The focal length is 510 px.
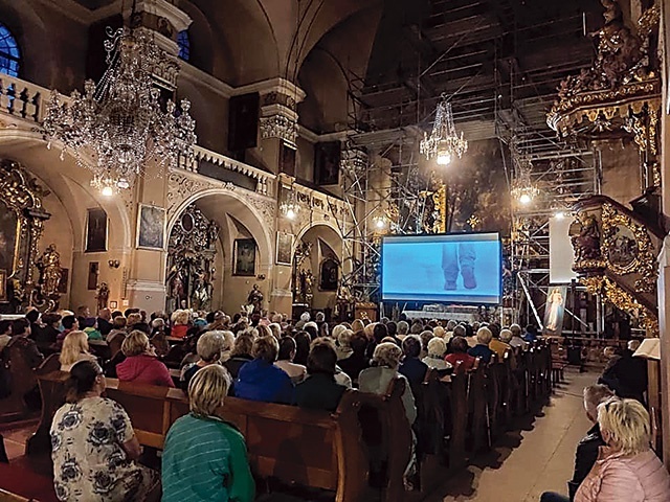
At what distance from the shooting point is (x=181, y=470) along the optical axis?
2.16 meters

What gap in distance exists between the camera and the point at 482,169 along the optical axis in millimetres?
18062

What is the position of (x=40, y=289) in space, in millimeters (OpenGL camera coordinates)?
(-6801, -882, -11805)

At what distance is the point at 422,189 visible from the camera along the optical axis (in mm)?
18859

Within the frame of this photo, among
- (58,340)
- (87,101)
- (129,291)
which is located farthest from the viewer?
(129,291)

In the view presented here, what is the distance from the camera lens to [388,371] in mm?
3939

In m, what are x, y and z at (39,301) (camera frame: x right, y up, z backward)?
(-6.80, -1.17, -11.77)

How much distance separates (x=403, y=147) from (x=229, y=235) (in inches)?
291

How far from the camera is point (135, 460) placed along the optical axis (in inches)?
111

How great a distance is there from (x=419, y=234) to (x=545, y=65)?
640 cm

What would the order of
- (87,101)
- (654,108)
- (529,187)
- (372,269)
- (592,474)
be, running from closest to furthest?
(592,474), (654,108), (87,101), (529,187), (372,269)

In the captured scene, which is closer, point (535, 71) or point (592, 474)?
point (592, 474)

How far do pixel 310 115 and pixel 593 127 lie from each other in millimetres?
15830

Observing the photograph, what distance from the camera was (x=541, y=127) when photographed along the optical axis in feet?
52.0

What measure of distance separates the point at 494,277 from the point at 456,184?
6.14 meters

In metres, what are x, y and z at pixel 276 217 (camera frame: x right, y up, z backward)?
(-1.78, 1.04, -15.67)

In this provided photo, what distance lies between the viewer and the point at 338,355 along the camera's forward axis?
18.6ft

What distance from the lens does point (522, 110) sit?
15133 millimetres

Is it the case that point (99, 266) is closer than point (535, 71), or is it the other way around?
point (99, 266)

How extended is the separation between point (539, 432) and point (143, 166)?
9326 mm

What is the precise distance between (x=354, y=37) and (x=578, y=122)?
15327mm

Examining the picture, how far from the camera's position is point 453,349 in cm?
574

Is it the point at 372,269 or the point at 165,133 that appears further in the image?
the point at 372,269
